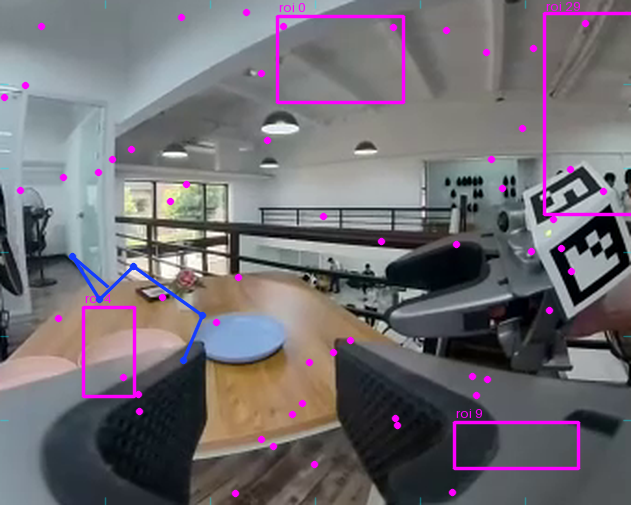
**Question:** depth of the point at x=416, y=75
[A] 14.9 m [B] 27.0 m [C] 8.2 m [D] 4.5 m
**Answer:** [D]

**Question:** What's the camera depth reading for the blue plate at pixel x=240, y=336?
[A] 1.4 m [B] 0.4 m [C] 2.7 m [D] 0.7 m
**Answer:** [D]

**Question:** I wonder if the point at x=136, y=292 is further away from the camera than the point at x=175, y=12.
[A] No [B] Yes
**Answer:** [A]

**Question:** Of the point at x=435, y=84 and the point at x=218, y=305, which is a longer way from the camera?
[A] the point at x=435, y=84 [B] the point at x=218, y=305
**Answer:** [A]

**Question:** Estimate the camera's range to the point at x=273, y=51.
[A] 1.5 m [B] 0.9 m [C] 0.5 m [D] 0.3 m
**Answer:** [A]

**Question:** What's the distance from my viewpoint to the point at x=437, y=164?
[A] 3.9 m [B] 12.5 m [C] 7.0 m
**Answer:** [C]

